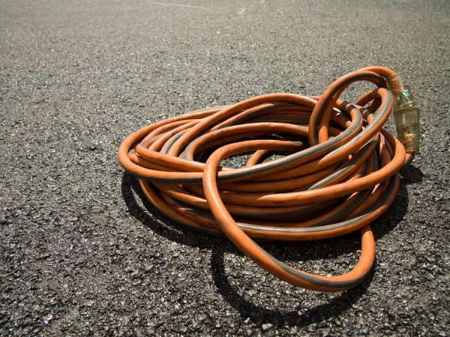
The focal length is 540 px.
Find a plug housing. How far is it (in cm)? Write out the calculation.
Location: (405, 113)
Edge pixels: (396, 73), (414, 151)
Size in pixels = sqrt((414 - 396)**2 + (151 - 73)**2) = 80 px
True size ~ 11.2 cm
Distance from the camera = focal length * true size / size in pixels = 540 * 11.2 / 80 = 75.6 cm
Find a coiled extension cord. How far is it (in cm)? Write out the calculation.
Location: (289, 183)
Edge pixels: (139, 181), (413, 154)
Size in pixels = sqrt((413 - 139)**2 + (181 - 154)**2) = 275 px
True size ~ 35.5 cm
Distance from the camera = focal length * true size / size in pixels = 540 * 35.5 / 275 = 69.7 cm
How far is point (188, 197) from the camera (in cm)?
68.8
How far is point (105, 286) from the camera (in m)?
0.65
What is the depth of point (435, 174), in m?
0.78
